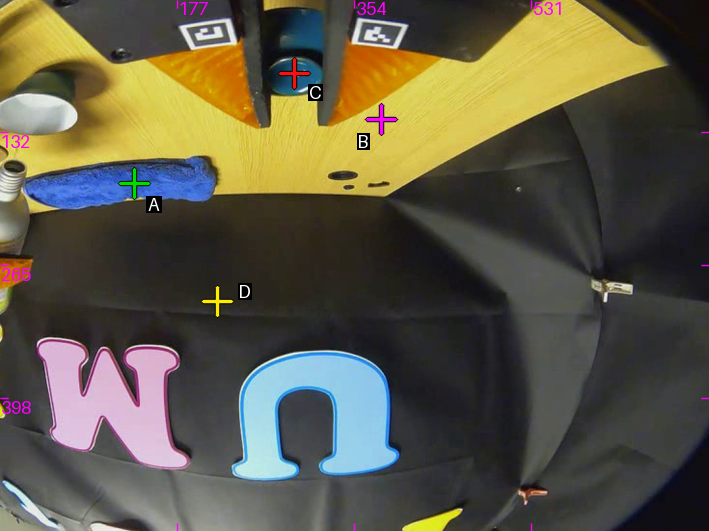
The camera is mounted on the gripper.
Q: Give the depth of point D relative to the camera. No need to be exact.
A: 54 cm
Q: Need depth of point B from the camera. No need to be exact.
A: 32 cm
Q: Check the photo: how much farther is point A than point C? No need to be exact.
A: 30 cm
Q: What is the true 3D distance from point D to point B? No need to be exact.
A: 45 cm
